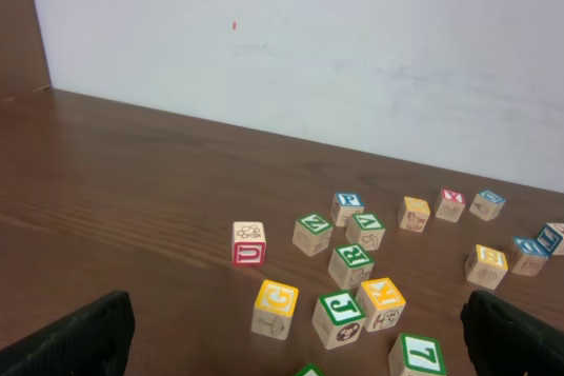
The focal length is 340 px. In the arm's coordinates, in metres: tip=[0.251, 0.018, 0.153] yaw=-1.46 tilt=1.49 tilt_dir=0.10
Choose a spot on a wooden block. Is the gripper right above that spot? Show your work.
Wooden block: at (416, 357)
Spot straight below the gripper: below the picture
Error right in the picture ≈ 0.111 m
Error up in the picture ≈ 0.082 m
Picture right, in the arm's axes = (cos(yaw), sin(yaw)) = (cos(-1.46), sin(-1.46)) = (0.111, -0.994)
Picture up, in the arm's axes = (-sin(yaw), cos(yaw)) = (0.994, 0.111)
Move = error right * picture right + error up * picture up = 0.111 * (0.111, -0.994) + 0.082 * (0.994, 0.111) = (0.094, -0.101) m
Goal = tip + move = (0.251, 0.018) + (0.094, -0.101) = (0.345, -0.083) m
Length of the move = sqrt(0.094^2 + (-0.101)^2) = 0.138 m
Lined up (within 0.02 m)? 0.138 >= 0.02, so no
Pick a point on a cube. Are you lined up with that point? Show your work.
Cube: at (381, 300)
Spot straight below the gripper: below the picture
Error right in the picture ≈ 0.095 m
Error up in the picture ≈ 0.132 m
Picture right, in the arm's axes = (cos(yaw), sin(yaw)) = (cos(-1.46), sin(-1.46)) = (0.111, -0.994)
Picture up, in the arm's axes = (-sin(yaw), cos(yaw)) = (0.994, 0.111)
Move = error right * picture right + error up * picture up = 0.095 * (0.111, -0.994) + 0.132 * (0.994, 0.111) = (0.142, -0.080) m
Goal = tip + move = (0.251, 0.018) + (0.142, -0.080) = (0.393, -0.062) m
Length of the move = sqrt(0.142^2 + (-0.080)^2) = 0.163 m
Lined up (within 0.02 m)? 0.163 >= 0.02, so no
